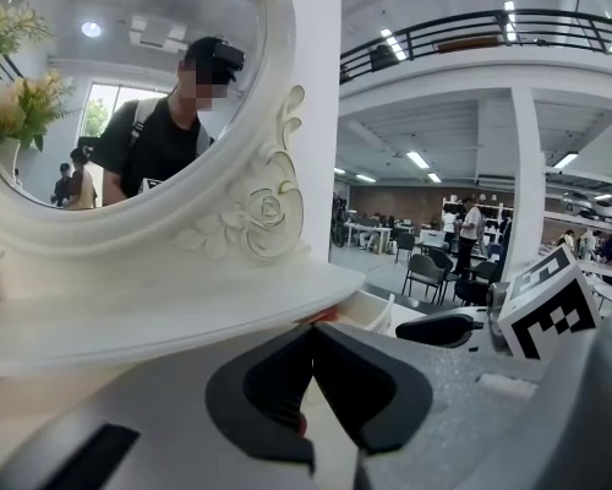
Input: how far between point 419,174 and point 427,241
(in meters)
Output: Roughly 1.767 meters.
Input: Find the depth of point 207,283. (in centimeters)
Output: Maybe 24.0 centimeters.
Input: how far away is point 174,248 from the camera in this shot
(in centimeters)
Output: It's roughly 20.3 centimeters from the lens.
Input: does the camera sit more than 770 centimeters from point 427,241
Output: no
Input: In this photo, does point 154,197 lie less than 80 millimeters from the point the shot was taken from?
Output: no
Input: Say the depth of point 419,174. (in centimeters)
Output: Maybe 396.5 centimeters.
